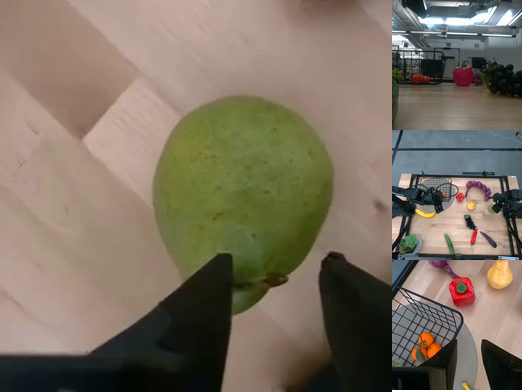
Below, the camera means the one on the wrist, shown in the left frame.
Measured from the fingertips, the green pear near [243, 196] is 1 inch away.
